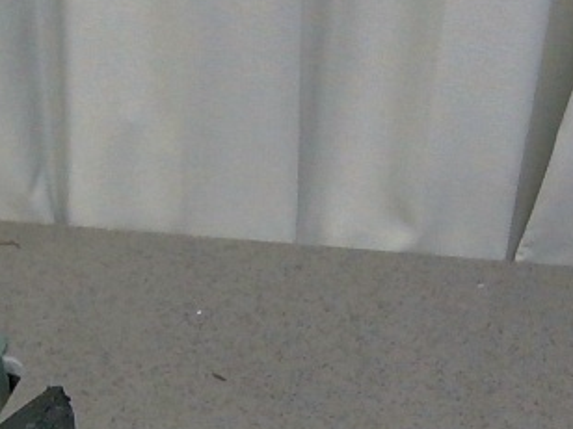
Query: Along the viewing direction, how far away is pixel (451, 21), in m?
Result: 0.555 m
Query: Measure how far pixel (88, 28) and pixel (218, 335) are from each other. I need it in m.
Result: 0.259 m
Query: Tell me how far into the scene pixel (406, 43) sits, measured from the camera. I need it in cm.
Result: 57.7 cm
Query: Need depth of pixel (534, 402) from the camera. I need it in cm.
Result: 49.9 cm
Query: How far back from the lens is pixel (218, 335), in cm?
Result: 54.8 cm
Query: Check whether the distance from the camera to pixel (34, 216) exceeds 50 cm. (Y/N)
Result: Y
